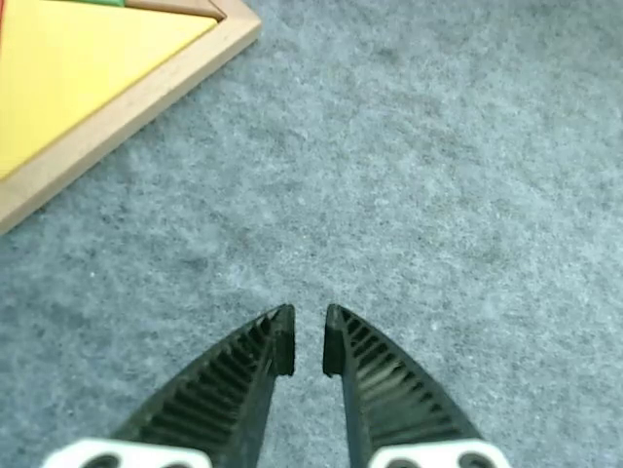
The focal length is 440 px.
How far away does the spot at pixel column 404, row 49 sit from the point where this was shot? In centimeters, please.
Roughly 19.4 cm.
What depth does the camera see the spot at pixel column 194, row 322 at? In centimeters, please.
Roughly 14.2 cm.
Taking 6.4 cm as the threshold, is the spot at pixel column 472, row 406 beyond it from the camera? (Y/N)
Y.
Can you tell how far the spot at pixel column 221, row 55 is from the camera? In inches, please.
Roughly 6.5 in.
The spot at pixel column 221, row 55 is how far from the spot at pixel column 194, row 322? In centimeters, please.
Roughly 9.8 cm.
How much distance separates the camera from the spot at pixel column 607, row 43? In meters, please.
Roughly 0.230 m.
